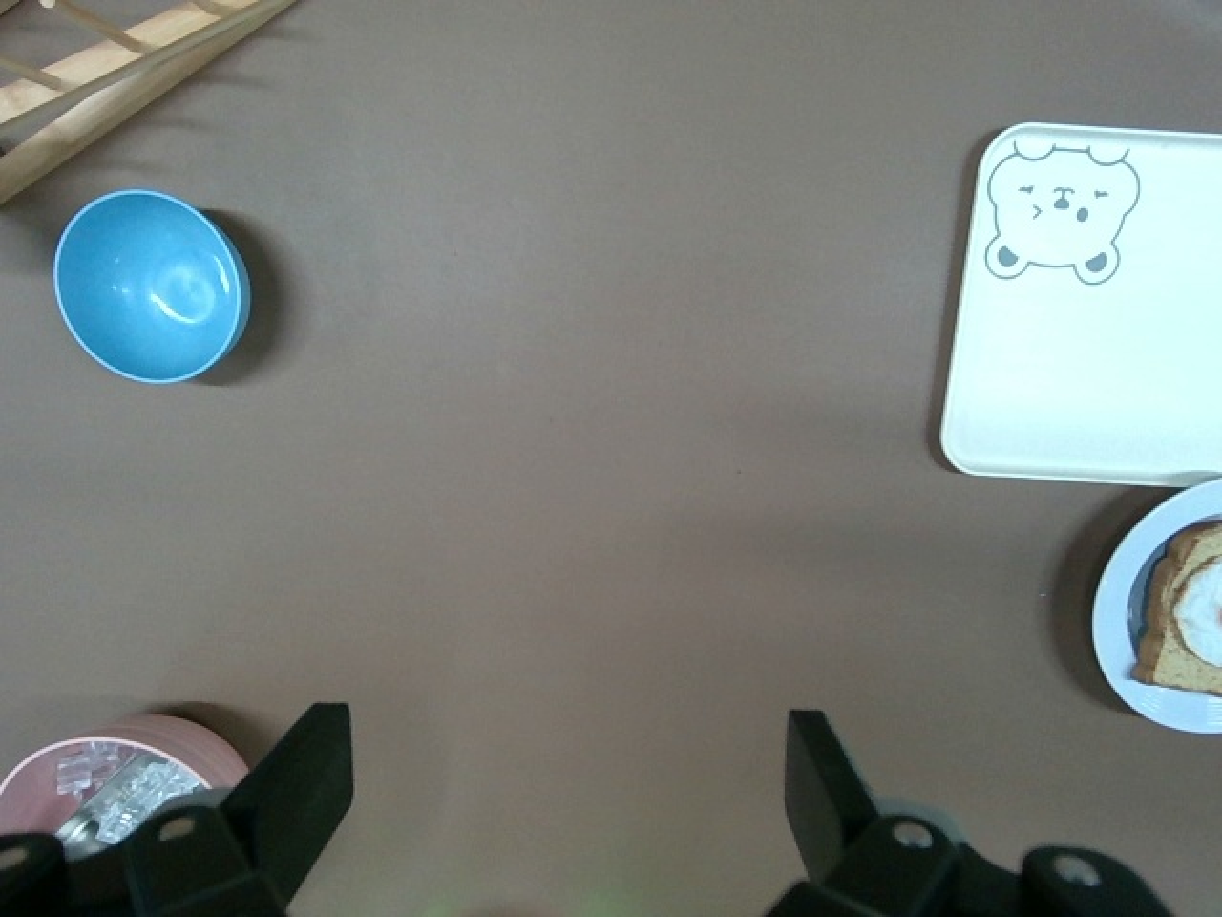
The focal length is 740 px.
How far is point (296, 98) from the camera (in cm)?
55.1
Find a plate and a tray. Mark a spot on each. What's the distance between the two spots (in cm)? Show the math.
Plate: pixel (1117, 621), depth ≈ 59.7 cm
Tray: pixel (1083, 377), depth ≈ 58.5 cm
Difference across the image ≈ 20.1 cm
Depth difference = 59.7 − 58.5 = 1.2 cm
Distance = √(difference across the image² + depth difference²) = √(20.1² + 1.2²) = 20.1 cm
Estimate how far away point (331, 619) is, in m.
0.628
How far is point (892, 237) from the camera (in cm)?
56.8
